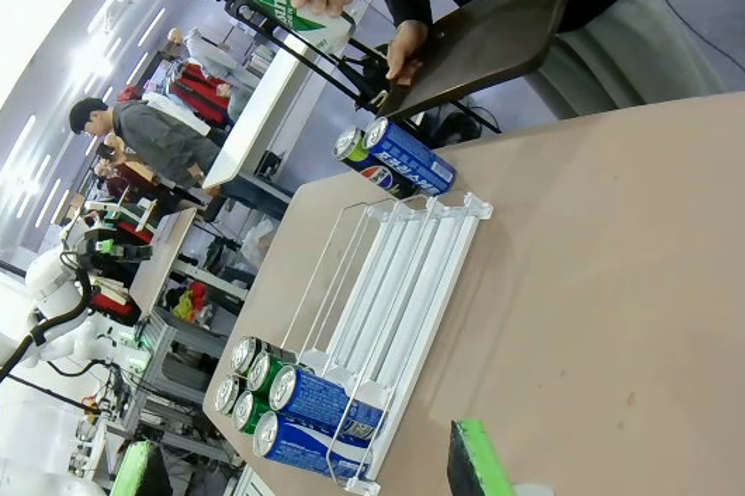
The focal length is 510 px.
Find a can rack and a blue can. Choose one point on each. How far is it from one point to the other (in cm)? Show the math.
Can rack: at (374, 323), depth ≈ 69.9 cm
Blue can: at (390, 142), depth ≈ 64.0 cm
Gap in the image plane ≈ 23.8 cm
Depth gap = 69.9 - 64.0 = 5.9 cm
Total distance = √(gap in the image plane² + depth gap²) = √(23.8² + 5.9²) = 24.5 cm
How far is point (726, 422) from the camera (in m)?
0.279
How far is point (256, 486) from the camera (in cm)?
110.5
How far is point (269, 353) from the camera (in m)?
0.673
